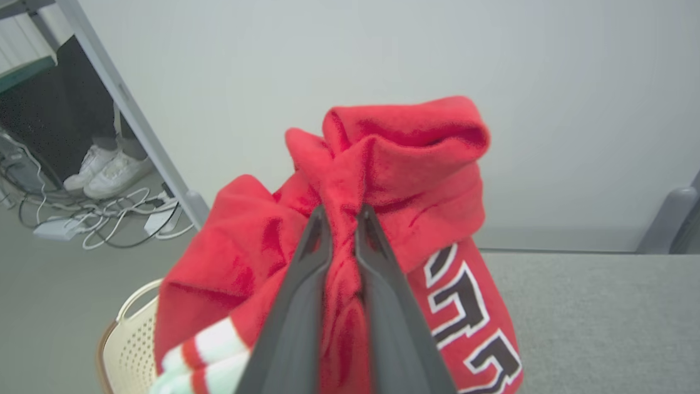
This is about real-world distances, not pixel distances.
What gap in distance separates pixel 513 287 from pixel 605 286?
7.5 centimetres

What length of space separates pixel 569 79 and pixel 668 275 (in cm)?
27.0

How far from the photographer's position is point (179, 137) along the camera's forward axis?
617 millimetres

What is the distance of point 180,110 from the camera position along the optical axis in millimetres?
571

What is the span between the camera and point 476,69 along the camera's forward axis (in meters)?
0.417

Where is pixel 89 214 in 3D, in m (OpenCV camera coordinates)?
(-0.983, 0.067, 1.135)

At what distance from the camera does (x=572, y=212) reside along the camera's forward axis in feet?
1.739

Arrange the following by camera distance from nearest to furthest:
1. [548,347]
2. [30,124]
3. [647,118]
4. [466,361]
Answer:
1. [466,361]
2. [548,347]
3. [647,118]
4. [30,124]

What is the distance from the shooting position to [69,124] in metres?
1.308

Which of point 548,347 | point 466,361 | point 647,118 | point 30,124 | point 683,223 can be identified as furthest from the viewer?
point 30,124

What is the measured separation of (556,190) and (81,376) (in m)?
1.044

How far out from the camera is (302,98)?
0.502 metres

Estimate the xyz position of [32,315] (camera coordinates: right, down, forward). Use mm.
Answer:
(-892, 333, 820)

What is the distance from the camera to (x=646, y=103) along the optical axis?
1.294 ft

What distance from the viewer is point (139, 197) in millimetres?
1168

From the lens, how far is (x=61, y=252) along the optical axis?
100.8 centimetres

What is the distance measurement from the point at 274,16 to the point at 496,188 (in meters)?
0.448

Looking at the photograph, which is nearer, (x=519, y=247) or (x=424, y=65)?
(x=424, y=65)

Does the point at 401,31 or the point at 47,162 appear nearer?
the point at 401,31

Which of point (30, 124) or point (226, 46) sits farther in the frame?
point (30, 124)

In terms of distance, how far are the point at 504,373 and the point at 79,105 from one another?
1.690 meters

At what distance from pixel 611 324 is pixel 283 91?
49.4 centimetres

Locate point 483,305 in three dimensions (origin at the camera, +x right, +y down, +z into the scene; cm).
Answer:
(5.3, 4.3, 12.0)
